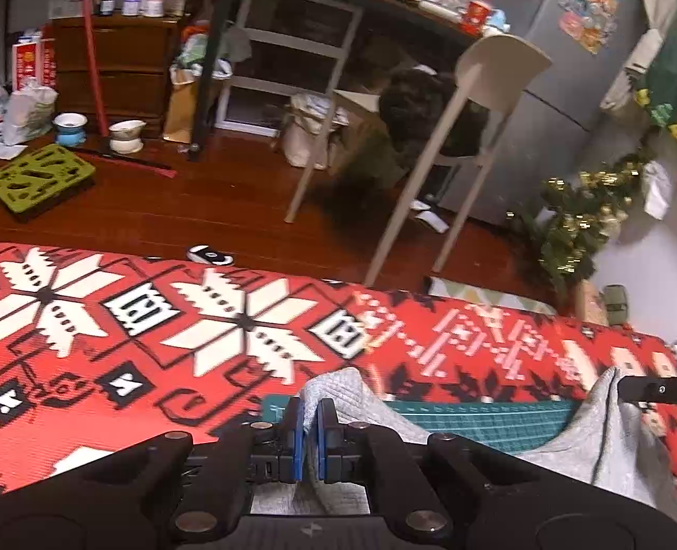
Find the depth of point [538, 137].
About 1333mm

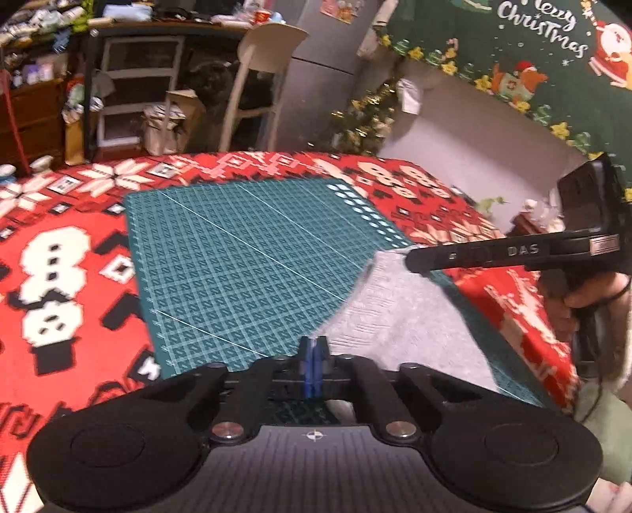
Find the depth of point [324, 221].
About 318mm

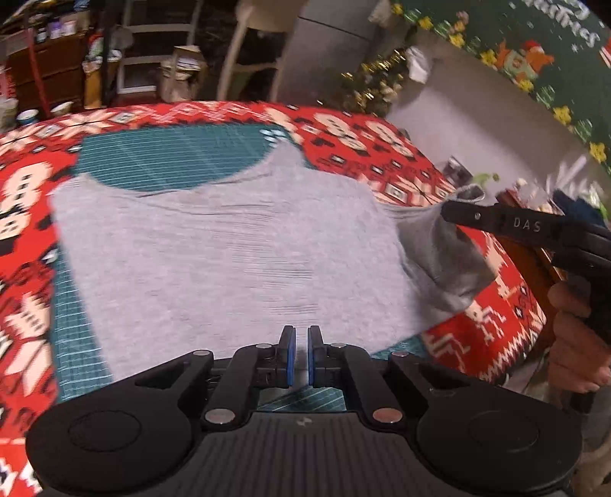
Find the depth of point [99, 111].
About 308mm

